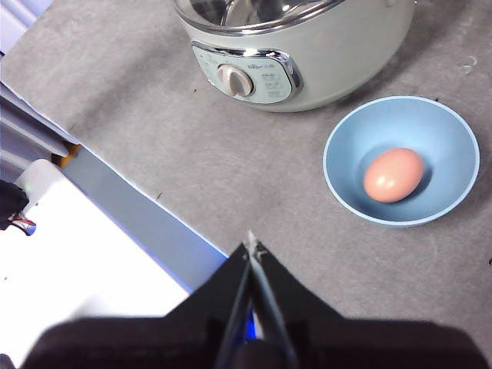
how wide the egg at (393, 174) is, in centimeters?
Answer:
5.7 centimeters
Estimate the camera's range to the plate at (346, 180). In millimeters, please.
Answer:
333 millimeters
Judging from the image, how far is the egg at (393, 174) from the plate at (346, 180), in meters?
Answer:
0.044 meters
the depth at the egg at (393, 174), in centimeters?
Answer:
30.6 centimeters
